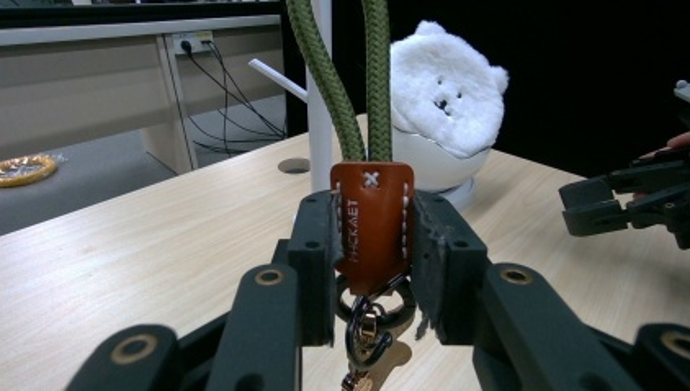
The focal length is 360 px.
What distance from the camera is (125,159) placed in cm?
193.8

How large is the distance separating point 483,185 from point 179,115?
143.3cm

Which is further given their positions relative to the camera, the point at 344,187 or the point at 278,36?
the point at 278,36

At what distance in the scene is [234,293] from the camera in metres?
0.282

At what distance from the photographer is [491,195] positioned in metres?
0.425

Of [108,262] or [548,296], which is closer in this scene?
[548,296]

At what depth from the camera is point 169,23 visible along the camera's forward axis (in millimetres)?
1078

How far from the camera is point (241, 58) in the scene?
1593mm

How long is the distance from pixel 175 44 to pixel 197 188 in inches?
48.29

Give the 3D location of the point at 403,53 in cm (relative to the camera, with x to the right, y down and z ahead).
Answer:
(5.7, -14.0, 34.7)

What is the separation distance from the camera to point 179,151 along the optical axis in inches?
65.17

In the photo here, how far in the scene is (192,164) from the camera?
1.668m

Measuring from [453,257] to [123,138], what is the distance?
8.404 feet

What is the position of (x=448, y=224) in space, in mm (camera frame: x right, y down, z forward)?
(25, 7, 85)

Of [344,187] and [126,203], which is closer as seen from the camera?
[344,187]

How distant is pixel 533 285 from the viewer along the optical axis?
0.218ft

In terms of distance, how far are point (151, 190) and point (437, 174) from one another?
1.082 ft

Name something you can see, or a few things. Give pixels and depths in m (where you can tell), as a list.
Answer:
- rope (378, 80)
- clasp (368, 331): 0.096 m
